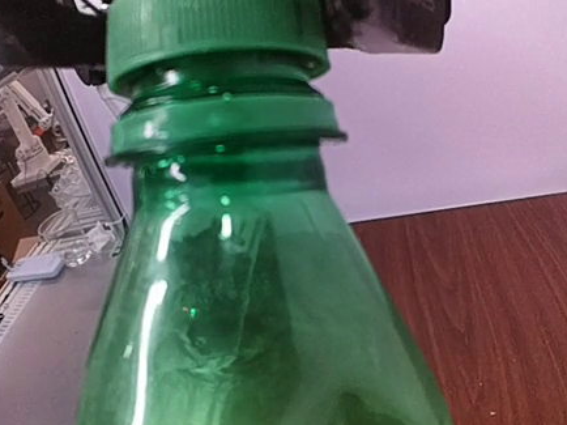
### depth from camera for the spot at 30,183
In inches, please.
48.6 inches

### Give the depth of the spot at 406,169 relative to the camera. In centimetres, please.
69.8 centimetres

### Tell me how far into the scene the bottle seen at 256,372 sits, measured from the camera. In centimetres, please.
4.4 centimetres

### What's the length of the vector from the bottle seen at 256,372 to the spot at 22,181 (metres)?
1.444 metres

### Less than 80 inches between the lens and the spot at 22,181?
Yes

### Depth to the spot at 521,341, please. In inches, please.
17.1 inches

